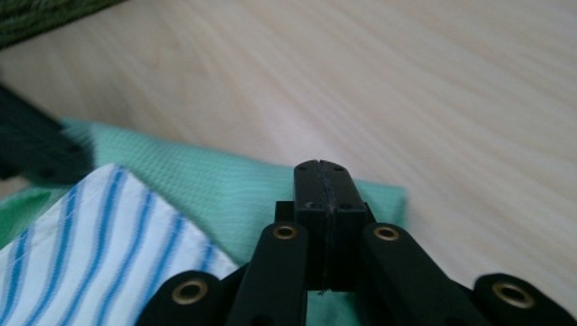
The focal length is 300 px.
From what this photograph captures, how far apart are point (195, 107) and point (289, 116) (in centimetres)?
5.7

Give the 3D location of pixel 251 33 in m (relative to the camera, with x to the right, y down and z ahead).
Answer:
(-0.026, -0.091, 0.208)

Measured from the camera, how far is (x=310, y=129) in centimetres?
16.3

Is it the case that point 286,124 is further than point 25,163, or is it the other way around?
point 286,124

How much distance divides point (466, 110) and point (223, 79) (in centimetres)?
14.4

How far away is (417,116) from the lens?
165 millimetres

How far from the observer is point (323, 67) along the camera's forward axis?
0.187 m

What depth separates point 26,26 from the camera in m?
0.217

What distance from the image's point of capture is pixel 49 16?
219mm

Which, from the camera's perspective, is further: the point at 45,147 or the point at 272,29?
the point at 272,29

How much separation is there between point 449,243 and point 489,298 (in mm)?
85

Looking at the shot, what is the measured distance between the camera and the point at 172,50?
204mm

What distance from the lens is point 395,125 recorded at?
0.162 m

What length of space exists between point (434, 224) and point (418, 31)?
5.37 inches

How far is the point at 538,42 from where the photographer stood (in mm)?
189

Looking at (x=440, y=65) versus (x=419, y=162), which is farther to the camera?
(x=440, y=65)

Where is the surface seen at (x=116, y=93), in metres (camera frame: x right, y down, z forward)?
(-0.109, -0.044, 0.186)
